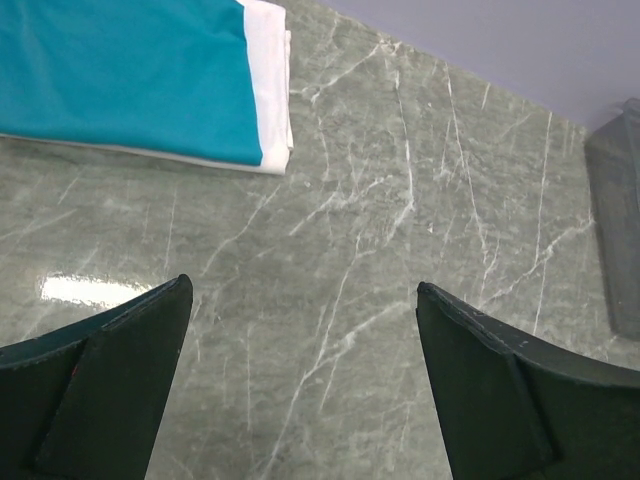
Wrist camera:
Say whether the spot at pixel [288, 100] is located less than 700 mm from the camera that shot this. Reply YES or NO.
YES.

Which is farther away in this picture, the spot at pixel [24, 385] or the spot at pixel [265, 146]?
The spot at pixel [265, 146].

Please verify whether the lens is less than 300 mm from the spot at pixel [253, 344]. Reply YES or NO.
NO.

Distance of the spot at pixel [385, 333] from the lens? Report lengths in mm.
446 mm.

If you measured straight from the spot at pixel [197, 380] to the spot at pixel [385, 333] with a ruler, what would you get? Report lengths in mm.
209 mm.

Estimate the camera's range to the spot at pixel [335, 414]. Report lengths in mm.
399 mm.

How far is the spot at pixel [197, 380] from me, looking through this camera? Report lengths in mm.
355 mm.

